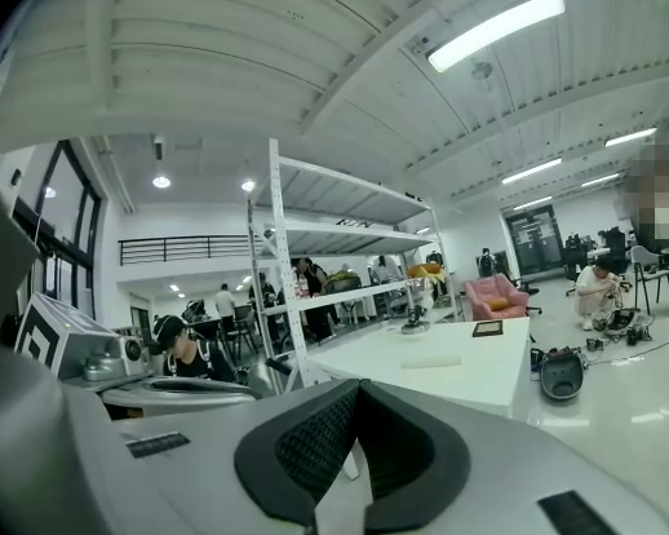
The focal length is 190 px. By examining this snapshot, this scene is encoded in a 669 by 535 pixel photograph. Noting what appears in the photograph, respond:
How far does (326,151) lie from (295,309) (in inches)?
86.92

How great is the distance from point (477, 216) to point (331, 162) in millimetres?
3855

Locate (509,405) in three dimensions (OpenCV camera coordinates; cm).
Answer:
(28.4, 22.9, 20.1)

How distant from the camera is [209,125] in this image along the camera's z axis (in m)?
1.583

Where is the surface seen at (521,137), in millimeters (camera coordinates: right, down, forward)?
(2775, -2103, 1905)

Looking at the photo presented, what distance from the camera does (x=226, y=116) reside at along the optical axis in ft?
5.078

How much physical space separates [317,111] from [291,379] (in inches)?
84.18

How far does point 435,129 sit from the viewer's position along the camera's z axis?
2.019 m

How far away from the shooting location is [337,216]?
201.2 centimetres

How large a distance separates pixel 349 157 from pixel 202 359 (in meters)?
2.726

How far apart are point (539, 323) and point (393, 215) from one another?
2.538m

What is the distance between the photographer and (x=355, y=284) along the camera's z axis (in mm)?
1534

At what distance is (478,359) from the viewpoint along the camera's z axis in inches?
15.49

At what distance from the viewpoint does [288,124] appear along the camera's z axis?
1817mm

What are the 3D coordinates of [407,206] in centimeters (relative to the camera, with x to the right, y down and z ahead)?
(77.2, -67.3, 196.8)

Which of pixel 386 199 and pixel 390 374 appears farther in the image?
pixel 386 199

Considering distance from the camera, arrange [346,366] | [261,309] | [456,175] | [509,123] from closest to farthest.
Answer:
[346,366] < [261,309] < [509,123] < [456,175]

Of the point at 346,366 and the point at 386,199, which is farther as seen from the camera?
the point at 386,199

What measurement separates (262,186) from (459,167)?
10.962 ft

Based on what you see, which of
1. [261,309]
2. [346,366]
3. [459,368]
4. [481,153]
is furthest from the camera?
[481,153]

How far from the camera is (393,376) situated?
0.462m

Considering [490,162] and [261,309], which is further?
[490,162]

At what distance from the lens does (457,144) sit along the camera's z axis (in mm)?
2167
